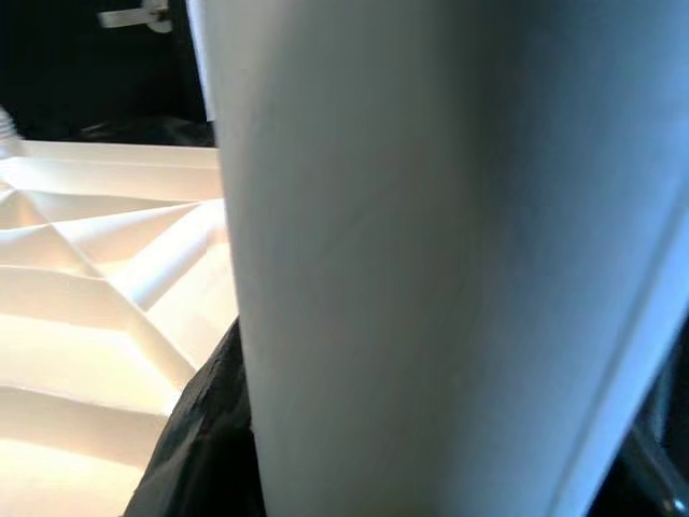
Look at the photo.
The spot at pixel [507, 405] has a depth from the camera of 0.055 meters.
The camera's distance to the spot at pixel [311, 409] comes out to 0.061 meters.
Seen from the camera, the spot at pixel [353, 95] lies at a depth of 0.046 meters.
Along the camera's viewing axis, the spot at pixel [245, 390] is 0.067 meters out.
